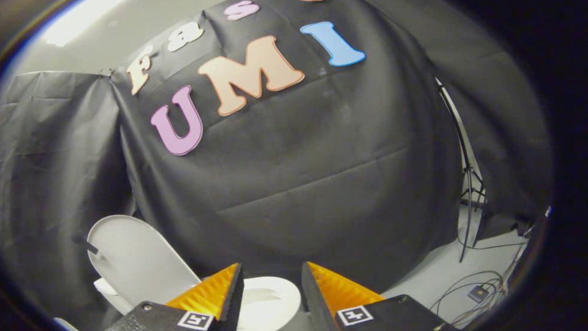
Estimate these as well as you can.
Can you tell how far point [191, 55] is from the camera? 0.670 meters
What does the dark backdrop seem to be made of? It looks like black fabric, with visible creases.
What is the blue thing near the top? A letter I
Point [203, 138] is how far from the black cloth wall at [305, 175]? 0.418 meters
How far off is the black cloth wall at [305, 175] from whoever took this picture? 0.634 meters
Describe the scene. A fisheye view shows two gripper fingers with orange parts in front of a white toilet-like object with its lid raised. Behind it hangs a large black sheet with colourful letters on it. Cables lie on the floor at the right.
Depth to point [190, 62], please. 0.672 meters
